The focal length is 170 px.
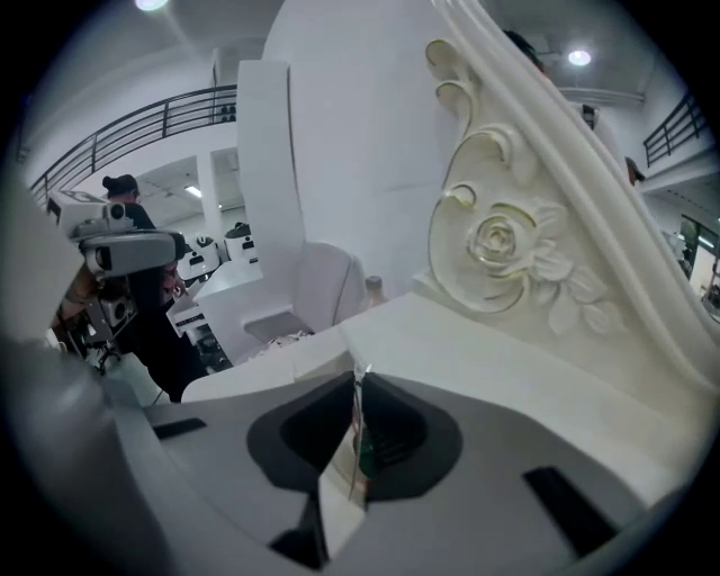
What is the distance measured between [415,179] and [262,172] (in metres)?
0.761

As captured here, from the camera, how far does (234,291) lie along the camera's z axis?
2.295ft

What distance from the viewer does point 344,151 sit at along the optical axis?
0.345 metres

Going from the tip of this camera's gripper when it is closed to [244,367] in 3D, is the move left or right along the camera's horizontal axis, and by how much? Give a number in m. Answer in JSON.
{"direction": "left", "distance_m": 0.207}

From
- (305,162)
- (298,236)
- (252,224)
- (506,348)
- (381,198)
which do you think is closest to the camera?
(506,348)

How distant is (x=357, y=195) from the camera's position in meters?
0.361

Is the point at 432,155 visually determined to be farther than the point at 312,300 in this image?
No

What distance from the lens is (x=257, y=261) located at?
43.08 inches

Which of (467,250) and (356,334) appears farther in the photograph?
(356,334)

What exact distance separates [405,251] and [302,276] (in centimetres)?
54.3

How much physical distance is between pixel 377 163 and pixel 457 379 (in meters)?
0.352

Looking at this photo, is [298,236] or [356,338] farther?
[298,236]

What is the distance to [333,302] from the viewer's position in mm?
482

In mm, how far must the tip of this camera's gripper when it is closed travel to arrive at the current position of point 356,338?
74

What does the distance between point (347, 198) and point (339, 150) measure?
5.24 inches

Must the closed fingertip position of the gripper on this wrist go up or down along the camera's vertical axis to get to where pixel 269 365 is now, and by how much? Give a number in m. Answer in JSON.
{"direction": "down", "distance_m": 0.082}

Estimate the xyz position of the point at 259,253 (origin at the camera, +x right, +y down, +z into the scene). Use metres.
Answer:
(-0.490, -0.165, 0.725)

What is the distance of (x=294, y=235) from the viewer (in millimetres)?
787

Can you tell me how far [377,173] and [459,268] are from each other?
9.41 inches

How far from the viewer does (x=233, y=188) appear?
2.395 metres

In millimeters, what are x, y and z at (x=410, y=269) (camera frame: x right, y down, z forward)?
(83, -34, 291)

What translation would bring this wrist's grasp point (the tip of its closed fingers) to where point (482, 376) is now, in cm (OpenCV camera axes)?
(10.7, 2.0, 0.9)

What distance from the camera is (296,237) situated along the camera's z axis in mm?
796

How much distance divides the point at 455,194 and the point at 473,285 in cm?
9.9

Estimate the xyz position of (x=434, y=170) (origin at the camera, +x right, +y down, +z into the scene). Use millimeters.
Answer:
(98, -161, 194)

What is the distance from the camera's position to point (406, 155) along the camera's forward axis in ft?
0.728

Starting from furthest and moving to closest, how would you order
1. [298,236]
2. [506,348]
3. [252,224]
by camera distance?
[298,236] > [252,224] > [506,348]
